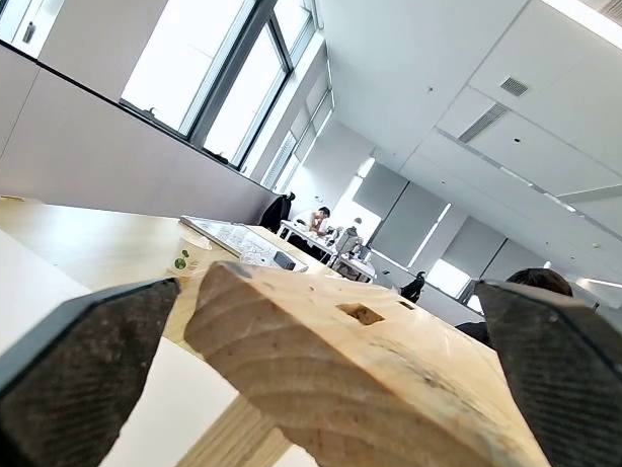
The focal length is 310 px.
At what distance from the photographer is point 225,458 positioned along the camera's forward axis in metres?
0.109

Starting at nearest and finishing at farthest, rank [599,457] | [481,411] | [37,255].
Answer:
[599,457] → [481,411] → [37,255]

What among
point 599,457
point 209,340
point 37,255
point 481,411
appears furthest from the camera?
point 37,255

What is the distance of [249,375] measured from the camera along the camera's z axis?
4.06 inches

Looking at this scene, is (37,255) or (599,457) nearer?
(599,457)

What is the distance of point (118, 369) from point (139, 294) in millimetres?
17

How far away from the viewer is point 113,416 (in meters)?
0.062

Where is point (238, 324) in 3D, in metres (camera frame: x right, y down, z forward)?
(-0.023, 0.029, 0.096)

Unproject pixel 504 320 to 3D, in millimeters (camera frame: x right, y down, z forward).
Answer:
(49, 22, 75)

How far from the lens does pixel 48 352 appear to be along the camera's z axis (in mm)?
47

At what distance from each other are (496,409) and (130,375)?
0.093 meters

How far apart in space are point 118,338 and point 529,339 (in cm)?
8.8

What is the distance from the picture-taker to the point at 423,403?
0.209ft

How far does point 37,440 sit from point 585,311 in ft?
0.333

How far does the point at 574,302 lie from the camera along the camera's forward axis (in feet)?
0.222

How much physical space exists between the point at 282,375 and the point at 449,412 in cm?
5.6

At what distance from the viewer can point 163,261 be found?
609mm

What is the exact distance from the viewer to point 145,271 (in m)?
0.540

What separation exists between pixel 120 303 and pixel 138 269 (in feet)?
1.772

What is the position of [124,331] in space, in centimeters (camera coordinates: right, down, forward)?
(-4.0, 2.1, 6.6)

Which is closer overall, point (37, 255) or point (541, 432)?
point (541, 432)

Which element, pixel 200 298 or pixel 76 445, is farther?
pixel 200 298

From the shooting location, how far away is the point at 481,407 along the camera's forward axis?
2.93 inches
